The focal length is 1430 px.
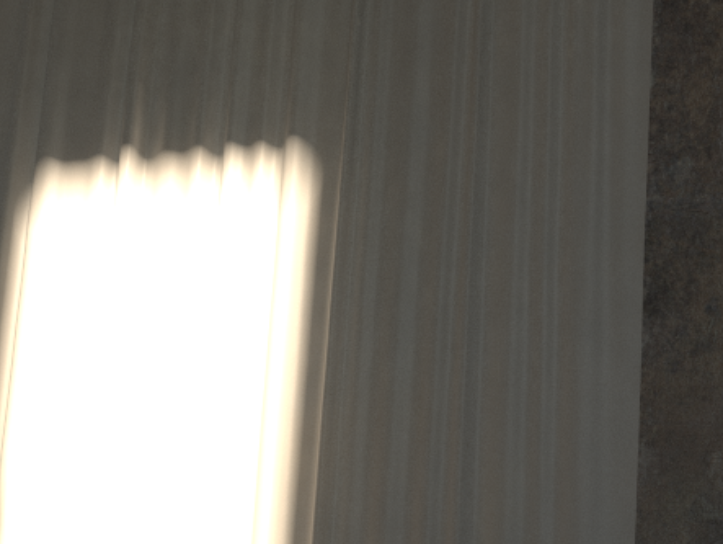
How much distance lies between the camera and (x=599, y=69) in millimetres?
7604

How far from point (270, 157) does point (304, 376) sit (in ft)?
4.27

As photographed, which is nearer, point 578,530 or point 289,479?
point 578,530

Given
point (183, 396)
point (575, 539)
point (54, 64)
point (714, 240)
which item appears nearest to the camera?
point (575, 539)

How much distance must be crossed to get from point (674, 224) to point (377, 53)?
1.90 m

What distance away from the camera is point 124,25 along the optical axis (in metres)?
8.78

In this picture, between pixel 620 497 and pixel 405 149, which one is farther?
pixel 405 149

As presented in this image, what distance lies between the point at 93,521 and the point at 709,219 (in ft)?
11.8

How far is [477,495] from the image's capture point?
707 cm

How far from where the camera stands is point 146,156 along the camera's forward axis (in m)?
8.45

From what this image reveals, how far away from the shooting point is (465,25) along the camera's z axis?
7963mm

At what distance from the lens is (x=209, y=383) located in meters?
7.74

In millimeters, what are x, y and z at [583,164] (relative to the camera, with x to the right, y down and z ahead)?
(1118, -529, 7449)

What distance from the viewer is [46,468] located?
7965 millimetres

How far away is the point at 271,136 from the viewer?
8.18 m

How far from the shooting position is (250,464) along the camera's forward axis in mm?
7565

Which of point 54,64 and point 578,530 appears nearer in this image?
point 578,530

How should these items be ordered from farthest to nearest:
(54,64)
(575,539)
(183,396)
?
(54,64) → (183,396) → (575,539)

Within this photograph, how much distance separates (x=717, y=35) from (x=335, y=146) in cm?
206

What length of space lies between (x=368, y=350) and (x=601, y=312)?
122 centimetres

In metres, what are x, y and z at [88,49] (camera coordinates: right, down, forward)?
(-1.63, -1.30, 8.79)

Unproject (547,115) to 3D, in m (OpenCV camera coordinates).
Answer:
(0.95, -0.79, 7.61)

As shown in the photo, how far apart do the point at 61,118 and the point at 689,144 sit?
3.66 metres
